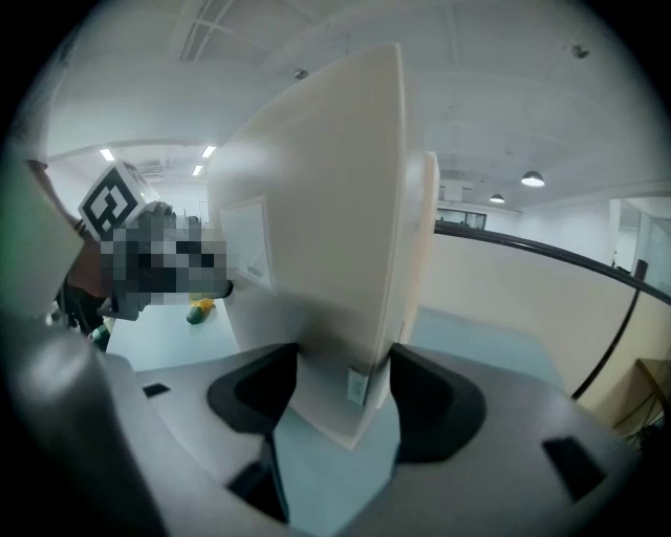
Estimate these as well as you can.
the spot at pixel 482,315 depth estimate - 14.7 inches.
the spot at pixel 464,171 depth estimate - 167.9 inches.
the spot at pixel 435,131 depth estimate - 113.0 inches.
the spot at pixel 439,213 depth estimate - 245.7 inches.
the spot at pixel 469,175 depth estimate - 169.5 inches.
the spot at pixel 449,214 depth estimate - 237.5 inches.
